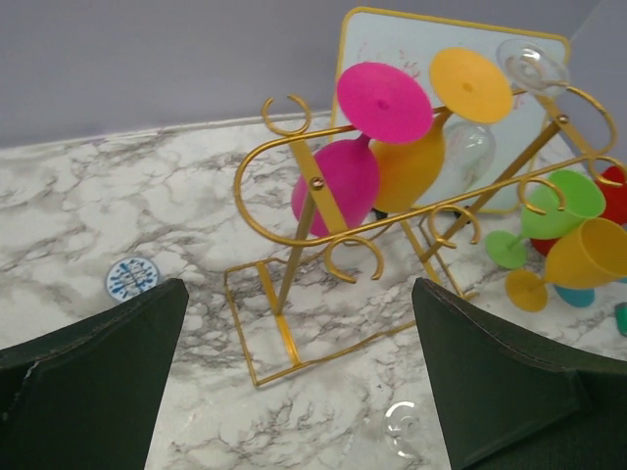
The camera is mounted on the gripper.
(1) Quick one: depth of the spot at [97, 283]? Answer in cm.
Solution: 52.6 centimeters
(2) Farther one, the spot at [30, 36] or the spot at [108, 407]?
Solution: The spot at [30, 36]
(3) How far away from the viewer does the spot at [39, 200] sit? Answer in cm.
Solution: 57.2 centimeters
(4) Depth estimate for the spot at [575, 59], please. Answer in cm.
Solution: 81.3 centimeters
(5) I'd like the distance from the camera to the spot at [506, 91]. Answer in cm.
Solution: 31.3 centimeters
